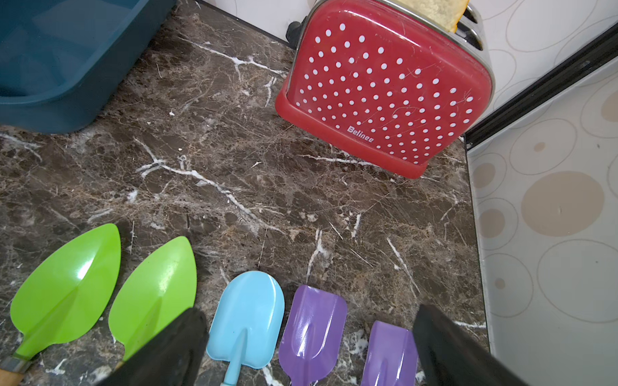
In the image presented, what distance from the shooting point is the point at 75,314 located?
221mm

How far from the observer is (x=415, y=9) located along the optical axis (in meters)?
0.250

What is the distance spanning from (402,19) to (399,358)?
35.6 centimetres

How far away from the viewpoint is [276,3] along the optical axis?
0.442 metres

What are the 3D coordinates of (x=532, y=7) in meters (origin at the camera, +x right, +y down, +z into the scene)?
(0.361, -0.280, 0.356)

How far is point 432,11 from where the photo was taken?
0.819 ft

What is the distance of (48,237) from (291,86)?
0.322 metres

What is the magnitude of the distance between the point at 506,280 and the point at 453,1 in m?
0.427

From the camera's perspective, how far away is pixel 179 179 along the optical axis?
0.296 m

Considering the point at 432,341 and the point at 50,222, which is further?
the point at 50,222

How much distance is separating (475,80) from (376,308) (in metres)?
0.288

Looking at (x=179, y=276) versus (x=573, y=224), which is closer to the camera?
(x=179, y=276)

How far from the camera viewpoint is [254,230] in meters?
0.302

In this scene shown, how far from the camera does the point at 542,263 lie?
0.366 meters

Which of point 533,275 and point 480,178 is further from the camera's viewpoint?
point 480,178

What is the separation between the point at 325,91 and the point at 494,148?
1.484 ft

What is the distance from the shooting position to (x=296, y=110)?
1.144ft

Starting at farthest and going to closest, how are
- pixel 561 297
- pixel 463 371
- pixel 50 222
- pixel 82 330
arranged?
pixel 561 297
pixel 50 222
pixel 82 330
pixel 463 371

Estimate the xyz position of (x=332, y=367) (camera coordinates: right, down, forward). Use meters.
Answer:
(0.027, 0.184, 0.260)

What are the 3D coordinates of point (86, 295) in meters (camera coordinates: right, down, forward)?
(-0.219, 0.094, 0.227)

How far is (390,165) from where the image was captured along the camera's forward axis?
379 mm

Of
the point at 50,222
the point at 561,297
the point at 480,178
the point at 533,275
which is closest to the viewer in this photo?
the point at 50,222

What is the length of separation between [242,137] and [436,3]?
28.7cm
